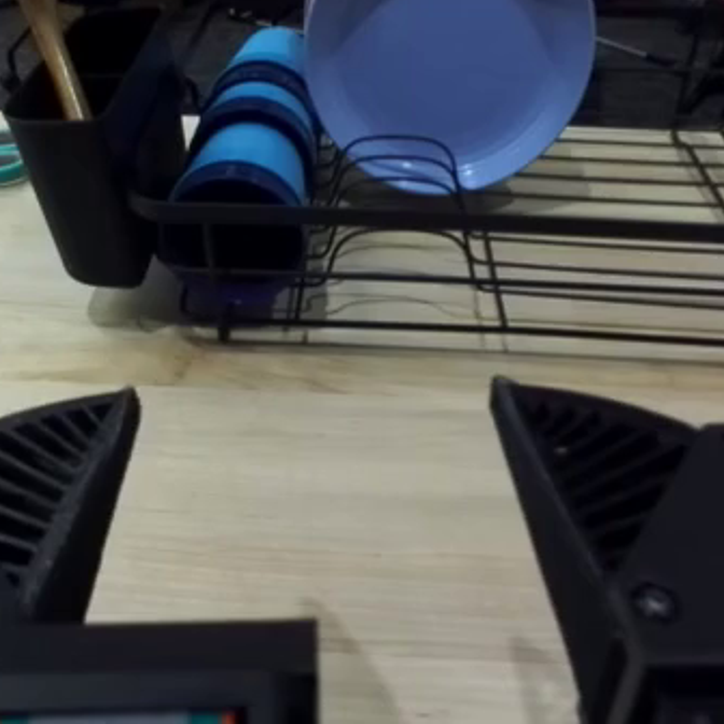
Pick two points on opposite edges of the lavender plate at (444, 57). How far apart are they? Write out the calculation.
Physical span ≈ 17.8 cm
Edges: (298, 72), (589, 72)
Span in the image = 589 − 298 = 291 px
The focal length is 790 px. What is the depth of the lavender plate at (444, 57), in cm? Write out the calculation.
Distance = focal length × physical span / span in the image = 790 × 17.8 / 291 = 48.3 cm
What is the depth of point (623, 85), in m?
2.800
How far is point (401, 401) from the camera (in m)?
0.394
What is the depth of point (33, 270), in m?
0.481
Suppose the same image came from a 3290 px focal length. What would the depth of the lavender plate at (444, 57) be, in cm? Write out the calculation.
Distance = focal length × physical span / span in the image = 3290 × 17.8 / 291 = 201.2 cm
